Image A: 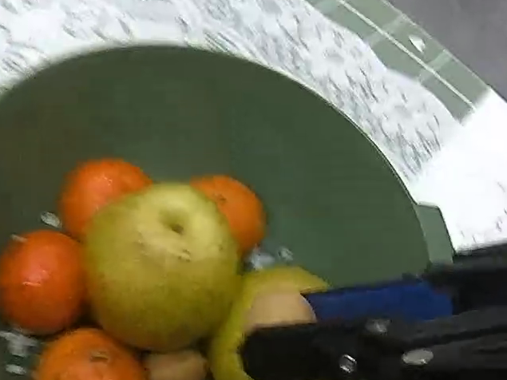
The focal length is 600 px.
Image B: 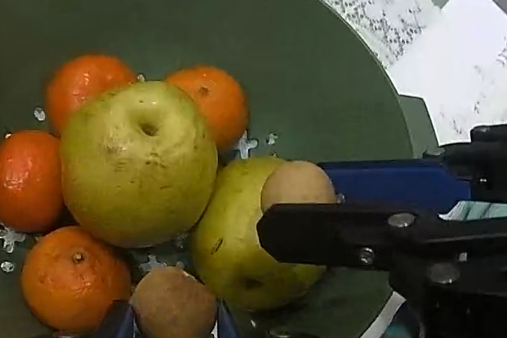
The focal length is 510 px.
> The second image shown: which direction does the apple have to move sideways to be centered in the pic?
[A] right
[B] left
A
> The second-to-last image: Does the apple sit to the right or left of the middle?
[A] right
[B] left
B
